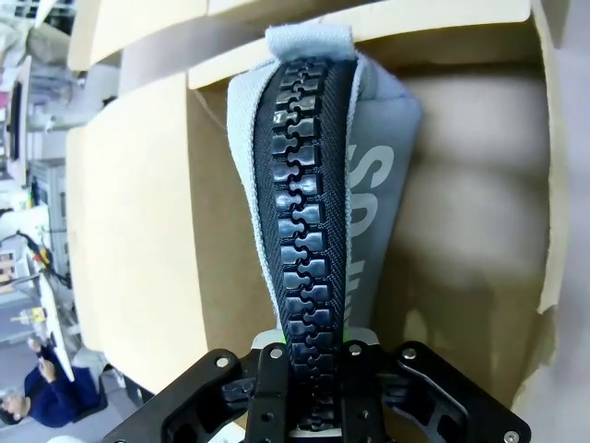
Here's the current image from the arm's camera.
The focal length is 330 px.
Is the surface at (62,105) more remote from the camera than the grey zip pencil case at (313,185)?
yes
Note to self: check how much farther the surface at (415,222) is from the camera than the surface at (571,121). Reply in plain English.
The surface at (415,222) sits 6 cm further back.
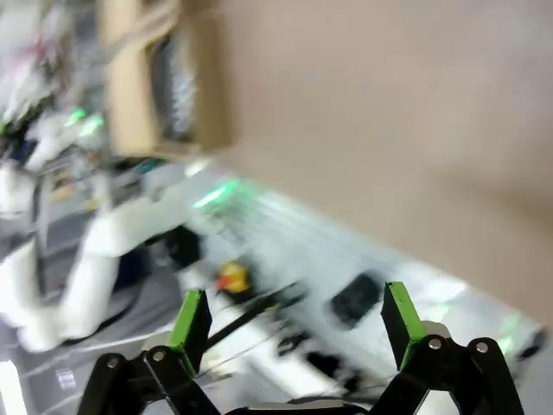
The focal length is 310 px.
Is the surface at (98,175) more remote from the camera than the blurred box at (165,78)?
yes
